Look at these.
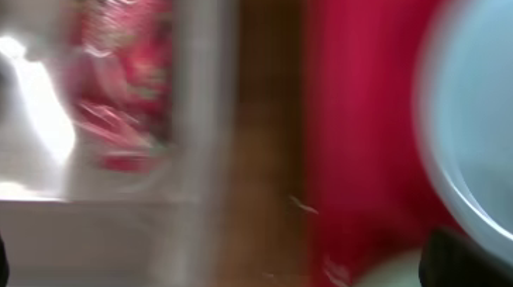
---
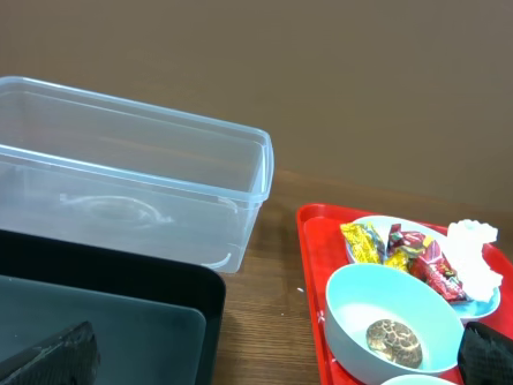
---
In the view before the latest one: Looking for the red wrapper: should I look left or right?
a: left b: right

a

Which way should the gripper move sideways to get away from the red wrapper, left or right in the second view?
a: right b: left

b

